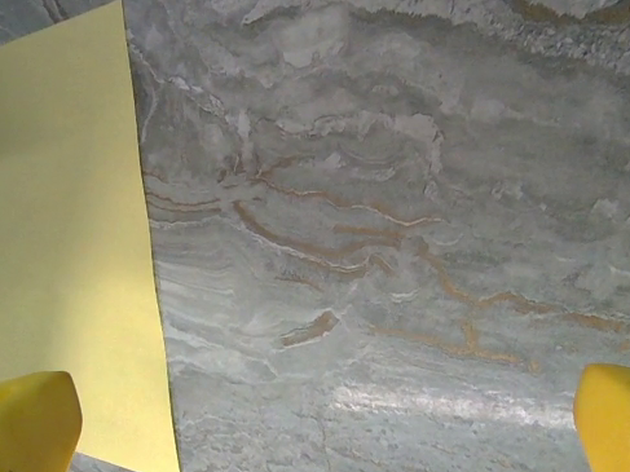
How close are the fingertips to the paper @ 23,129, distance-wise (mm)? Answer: Around 210 mm.
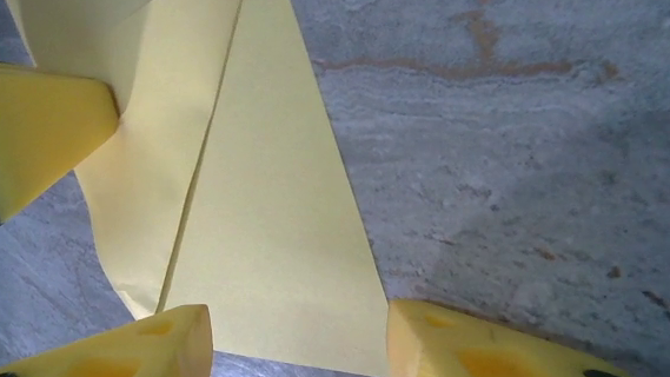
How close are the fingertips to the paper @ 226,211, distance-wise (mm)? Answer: Around 36 mm.
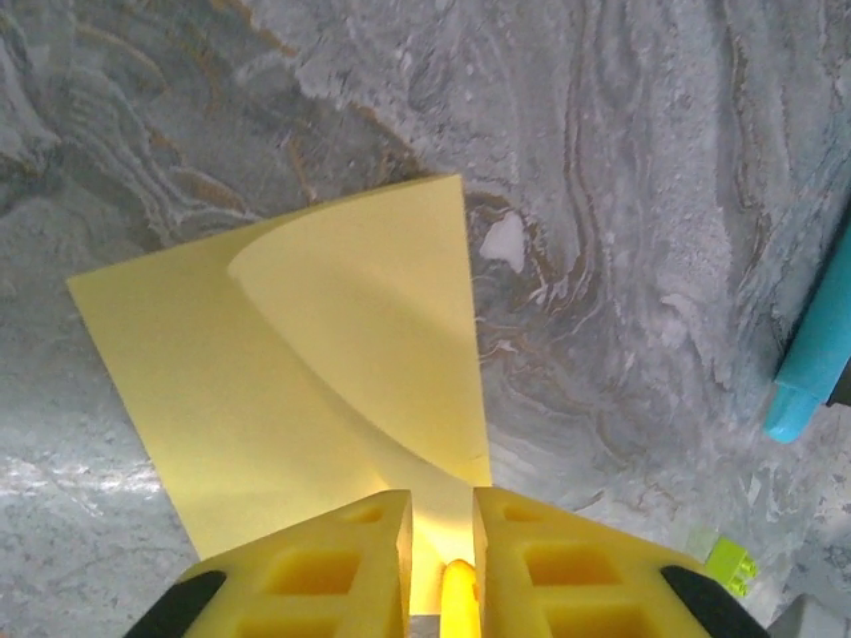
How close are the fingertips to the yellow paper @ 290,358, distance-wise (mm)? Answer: Around 61 mm.
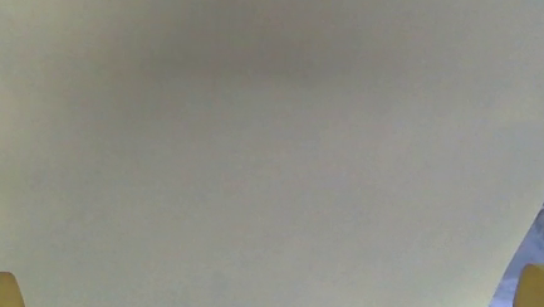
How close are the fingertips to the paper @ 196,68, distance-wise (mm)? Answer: Around 57 mm.
